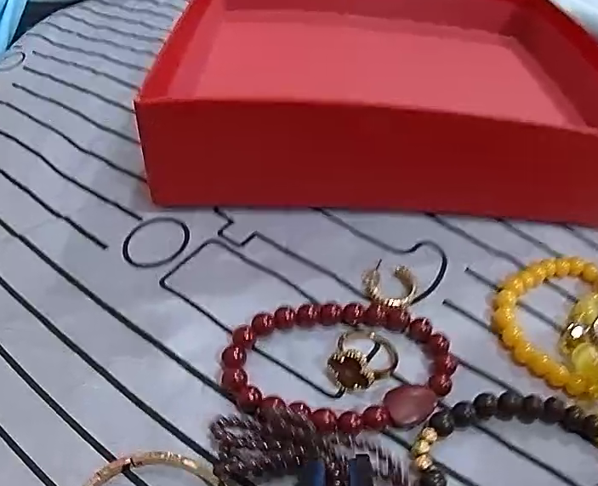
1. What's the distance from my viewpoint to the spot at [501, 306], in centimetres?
17.3 cm
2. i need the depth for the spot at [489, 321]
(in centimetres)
17.3 cm
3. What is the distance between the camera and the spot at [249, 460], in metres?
0.133 m
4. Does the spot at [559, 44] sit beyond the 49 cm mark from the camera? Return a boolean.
false
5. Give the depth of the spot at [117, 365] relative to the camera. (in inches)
6.1 in
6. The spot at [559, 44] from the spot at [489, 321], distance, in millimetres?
242 mm
